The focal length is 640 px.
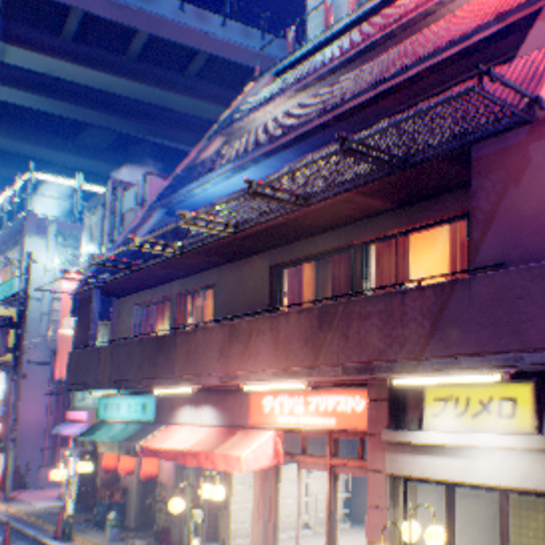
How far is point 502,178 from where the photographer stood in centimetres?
806

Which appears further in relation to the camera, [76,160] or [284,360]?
[76,160]

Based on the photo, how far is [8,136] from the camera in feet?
183

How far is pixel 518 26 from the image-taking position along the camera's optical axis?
1081cm

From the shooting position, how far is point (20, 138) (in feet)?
184

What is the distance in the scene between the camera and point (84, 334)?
835 inches

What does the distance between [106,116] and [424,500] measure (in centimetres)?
4114

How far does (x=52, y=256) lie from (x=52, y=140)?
26.9 metres

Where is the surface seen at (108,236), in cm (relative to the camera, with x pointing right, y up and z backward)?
(-637, 134, -2825)

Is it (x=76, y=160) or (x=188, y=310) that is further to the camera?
(x=76, y=160)

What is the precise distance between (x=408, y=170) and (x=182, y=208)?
14.5 m

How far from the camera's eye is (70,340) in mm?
31045

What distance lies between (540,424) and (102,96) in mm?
43465

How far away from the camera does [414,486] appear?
10.2 meters

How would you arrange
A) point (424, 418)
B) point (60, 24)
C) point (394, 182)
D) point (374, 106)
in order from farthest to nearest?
point (60, 24), point (374, 106), point (394, 182), point (424, 418)

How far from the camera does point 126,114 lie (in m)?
47.2

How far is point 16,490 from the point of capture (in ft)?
100

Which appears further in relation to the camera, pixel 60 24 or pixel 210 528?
pixel 60 24

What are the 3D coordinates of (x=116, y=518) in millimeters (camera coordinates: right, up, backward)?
(-4155, -6895, -18498)

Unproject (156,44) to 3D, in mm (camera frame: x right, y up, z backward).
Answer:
(-6254, 13138, -40588)

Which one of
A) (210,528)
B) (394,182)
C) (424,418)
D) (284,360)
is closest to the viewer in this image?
(424,418)

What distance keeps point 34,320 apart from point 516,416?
92.7ft

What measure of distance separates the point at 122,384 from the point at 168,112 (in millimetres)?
33899
